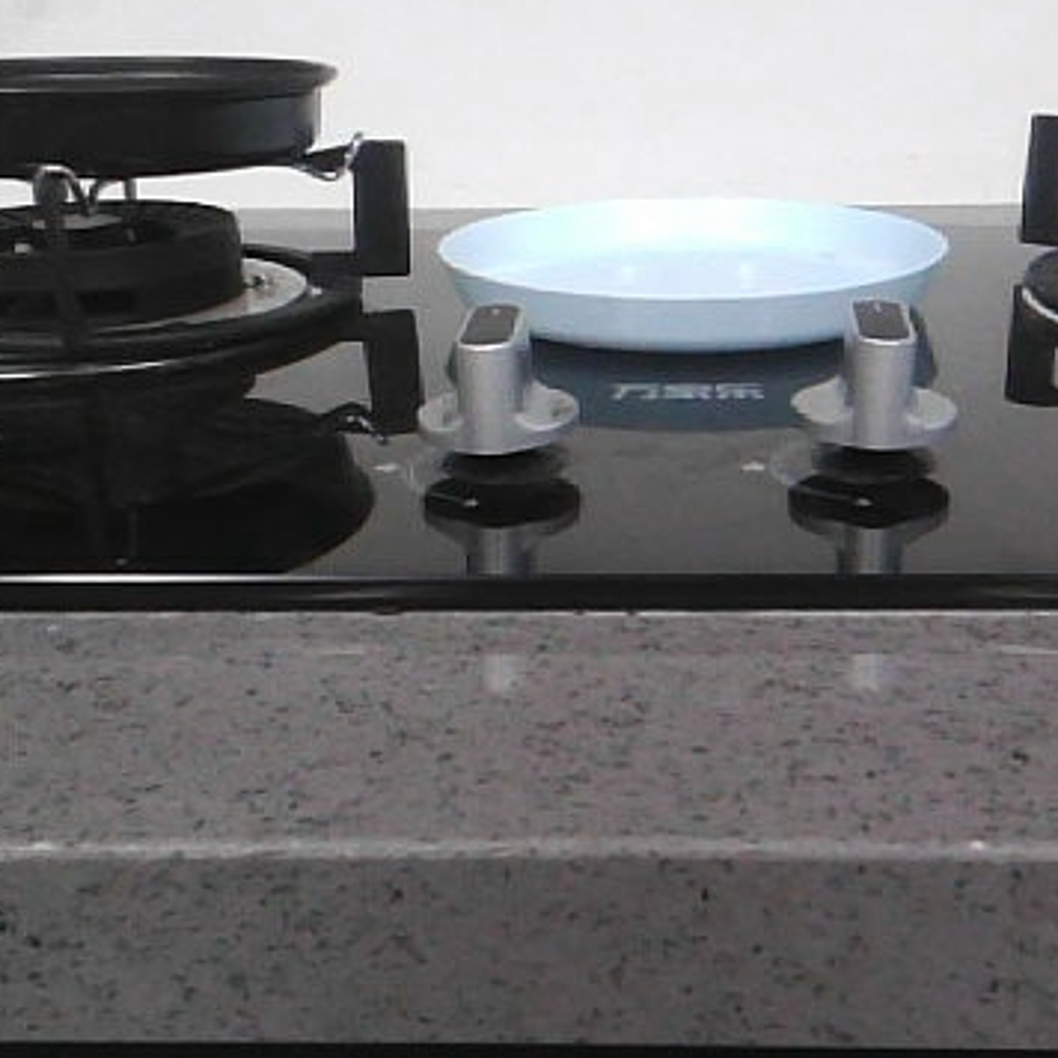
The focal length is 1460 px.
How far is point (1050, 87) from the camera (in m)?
0.760
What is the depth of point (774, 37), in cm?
75.3
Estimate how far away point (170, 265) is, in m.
0.494
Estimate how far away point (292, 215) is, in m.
0.793
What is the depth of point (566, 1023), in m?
0.246
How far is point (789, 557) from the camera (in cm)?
86.4
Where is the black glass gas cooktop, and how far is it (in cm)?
(685, 482), 84.9 cm
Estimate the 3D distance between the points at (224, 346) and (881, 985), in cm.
32.6
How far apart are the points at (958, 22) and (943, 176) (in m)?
0.076
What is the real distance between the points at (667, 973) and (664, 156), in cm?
61.1
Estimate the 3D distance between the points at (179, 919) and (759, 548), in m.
0.643
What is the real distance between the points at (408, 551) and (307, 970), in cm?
64.1
